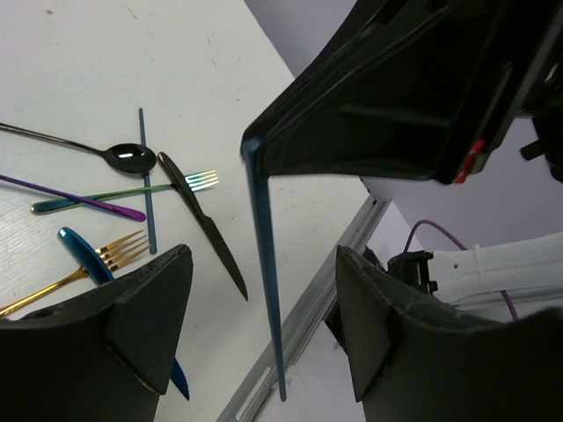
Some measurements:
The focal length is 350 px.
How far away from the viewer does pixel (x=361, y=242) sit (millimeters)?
~664 mm
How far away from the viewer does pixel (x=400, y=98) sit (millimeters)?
~128 mm
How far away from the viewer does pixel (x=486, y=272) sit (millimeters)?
~442 mm
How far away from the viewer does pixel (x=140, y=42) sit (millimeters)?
~470 mm
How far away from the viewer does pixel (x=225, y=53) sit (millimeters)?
~585 mm
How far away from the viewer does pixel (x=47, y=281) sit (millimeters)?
~313 mm
